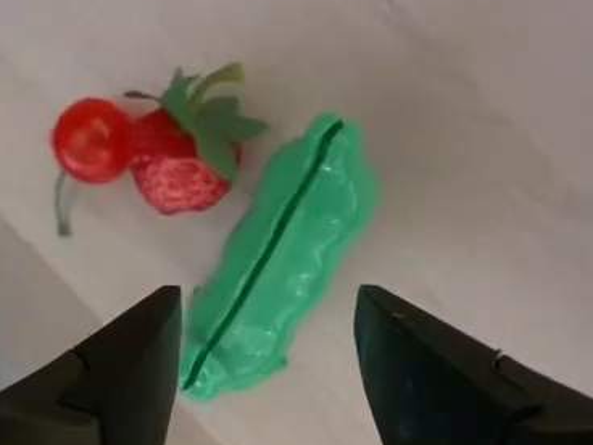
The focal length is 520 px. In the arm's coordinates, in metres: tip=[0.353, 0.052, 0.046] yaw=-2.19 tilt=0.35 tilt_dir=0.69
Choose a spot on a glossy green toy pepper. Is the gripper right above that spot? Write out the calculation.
Glossy green toy pepper: at (306, 218)
Spot straight below the gripper: (291, 278)
Gap right in the picture ≈ 0.004 m
Gap up in the picture ≈ 0.015 m
Picture right, in the arm's axes = (cos(yaw), sin(yaw)) = (cos(-2.19), sin(-2.19)) = (-0.580, -0.814)
Picture up, in the arm's axes = (-sin(yaw), cos(yaw)) = (0.814, -0.580)
Move = gap right × picture right + gap up × picture up = 0.004 × (-0.580, -0.814) + 0.015 × (0.814, -0.580) = (0.010, -0.012) m
Target = tip + move = (0.353, 0.052) + (0.010, -0.012) = (0.363, 0.040) m
Distance to move = √(0.010² + (-0.012)²) = 0.016 m
Lined up (within 0.02 m)? 0.016 < 0.02, so yes
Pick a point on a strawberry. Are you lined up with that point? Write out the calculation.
Strawberry: at (189, 137)
Spot straight below the gripper: (291, 278)
Gap right in the picture ≈ -0.028 m
Gap up in the picture ≈ 0.032 m
Picture right, in the arm's axes = (cos(yaw), sin(yaw)) = (cos(-2.19), sin(-2.19)) = (-0.580, -0.814)
Picture up, in the arm's axes = (-sin(yaw), cos(yaw)) = (0.814, -0.580)
Move = gap right × picture right + gap up × picture up = -0.028 × (-0.580, -0.814) + 0.032 × (0.814, -0.580) = (0.042, 0.004) m
Target = tip + move = (0.353, 0.052) + (0.042, 0.004) = (0.395, 0.056) m
Distance to move = √(0.042² + 0.004²) = 0.042 m
Lined up (within 0.02 m)? 0.042 ≥ 0.02, so no
